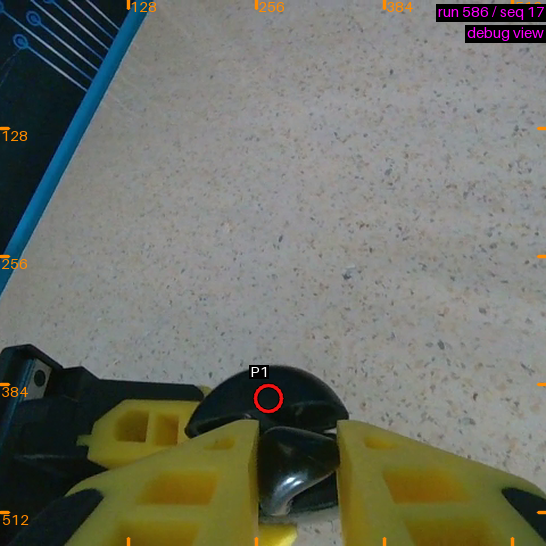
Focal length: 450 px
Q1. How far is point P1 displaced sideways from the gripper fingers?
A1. 0.8 centimetres left.

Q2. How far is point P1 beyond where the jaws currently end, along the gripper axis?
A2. Approx. 2.4 centimetres.

